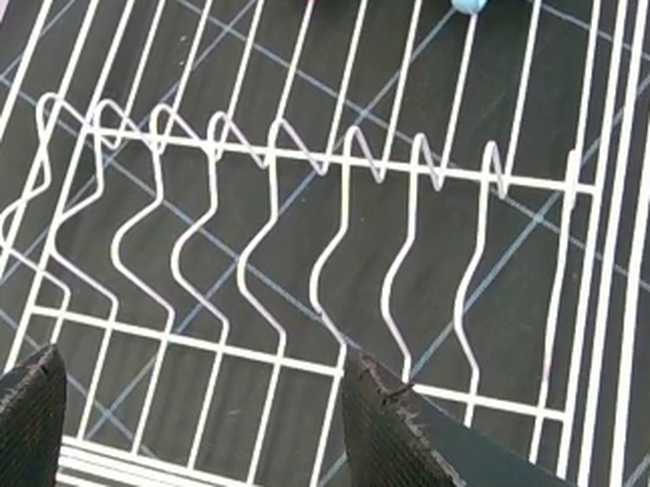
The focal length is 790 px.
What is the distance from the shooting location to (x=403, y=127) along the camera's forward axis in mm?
441

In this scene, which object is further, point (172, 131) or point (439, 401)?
point (172, 131)

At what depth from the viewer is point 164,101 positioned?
0.466 metres

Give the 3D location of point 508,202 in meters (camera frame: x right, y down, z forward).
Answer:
(0.092, -0.021, 0.419)

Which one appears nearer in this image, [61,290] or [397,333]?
[397,333]

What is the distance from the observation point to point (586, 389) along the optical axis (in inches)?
15.07

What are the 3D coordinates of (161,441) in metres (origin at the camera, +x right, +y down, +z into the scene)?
(-0.084, 0.102, 0.394)

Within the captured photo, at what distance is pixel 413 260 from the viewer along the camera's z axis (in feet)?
1.359

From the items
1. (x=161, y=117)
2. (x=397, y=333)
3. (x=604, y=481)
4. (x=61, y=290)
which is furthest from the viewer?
(x=161, y=117)

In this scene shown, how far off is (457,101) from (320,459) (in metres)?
0.202

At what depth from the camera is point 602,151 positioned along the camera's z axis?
16.67 inches

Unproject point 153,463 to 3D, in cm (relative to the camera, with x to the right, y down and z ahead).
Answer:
(-8.6, 11.0, 38.4)

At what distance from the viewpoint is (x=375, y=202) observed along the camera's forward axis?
42.8 cm

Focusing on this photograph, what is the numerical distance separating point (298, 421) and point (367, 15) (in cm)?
23.8

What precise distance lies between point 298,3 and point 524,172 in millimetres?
168

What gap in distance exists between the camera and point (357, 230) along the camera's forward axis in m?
0.423

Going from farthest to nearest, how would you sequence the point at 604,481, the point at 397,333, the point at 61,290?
the point at 61,290 > the point at 397,333 > the point at 604,481

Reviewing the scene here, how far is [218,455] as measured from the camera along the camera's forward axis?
0.388 meters

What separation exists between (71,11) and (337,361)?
0.288 meters

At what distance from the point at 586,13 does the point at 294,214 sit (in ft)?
0.632

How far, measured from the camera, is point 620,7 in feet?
1.483

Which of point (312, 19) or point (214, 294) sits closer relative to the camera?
point (214, 294)

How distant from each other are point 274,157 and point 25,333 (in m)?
0.171
